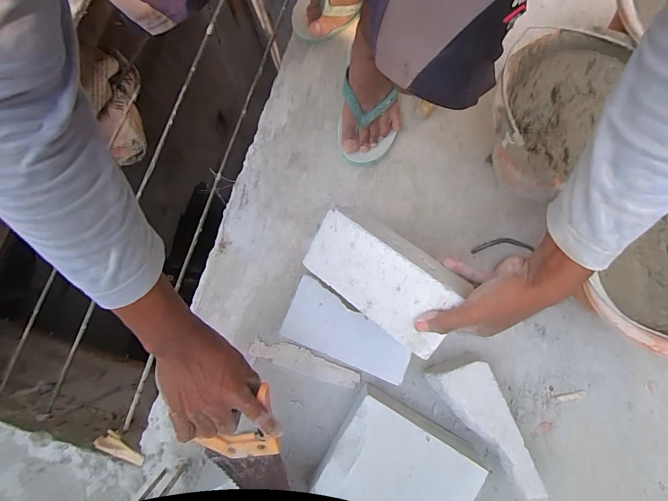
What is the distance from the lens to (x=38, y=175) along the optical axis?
227 millimetres

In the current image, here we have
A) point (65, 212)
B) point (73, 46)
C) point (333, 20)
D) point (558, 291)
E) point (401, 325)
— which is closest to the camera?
point (73, 46)

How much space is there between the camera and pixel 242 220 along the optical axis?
0.63 metres

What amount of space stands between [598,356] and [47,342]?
1300 mm

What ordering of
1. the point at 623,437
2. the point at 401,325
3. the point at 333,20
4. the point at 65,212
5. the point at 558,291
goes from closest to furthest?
the point at 65,212
the point at 558,291
the point at 401,325
the point at 623,437
the point at 333,20

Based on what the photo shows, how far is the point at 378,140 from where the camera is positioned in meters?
0.62

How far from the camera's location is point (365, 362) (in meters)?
0.50

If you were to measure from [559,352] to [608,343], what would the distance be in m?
0.08

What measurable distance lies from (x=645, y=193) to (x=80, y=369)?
116.3cm

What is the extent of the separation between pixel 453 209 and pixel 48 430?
2.706 feet

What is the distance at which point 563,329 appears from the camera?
568 millimetres

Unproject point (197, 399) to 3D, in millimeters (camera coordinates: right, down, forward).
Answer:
(-143, 156, 353)

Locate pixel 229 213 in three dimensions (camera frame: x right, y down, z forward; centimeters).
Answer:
(-19.4, -6.9, 62.8)

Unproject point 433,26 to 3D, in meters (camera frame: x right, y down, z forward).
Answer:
(0.066, -0.148, 0.224)

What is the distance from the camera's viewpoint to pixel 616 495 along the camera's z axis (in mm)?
527

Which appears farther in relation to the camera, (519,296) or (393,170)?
(393,170)

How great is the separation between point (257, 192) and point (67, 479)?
1.925ft

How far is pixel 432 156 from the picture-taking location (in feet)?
2.07

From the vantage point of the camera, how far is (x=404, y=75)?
25.9cm

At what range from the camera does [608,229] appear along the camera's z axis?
0.27 m

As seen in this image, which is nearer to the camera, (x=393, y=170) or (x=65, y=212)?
(x=65, y=212)

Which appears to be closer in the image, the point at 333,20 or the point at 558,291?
the point at 558,291

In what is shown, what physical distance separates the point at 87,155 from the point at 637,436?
0.81 metres
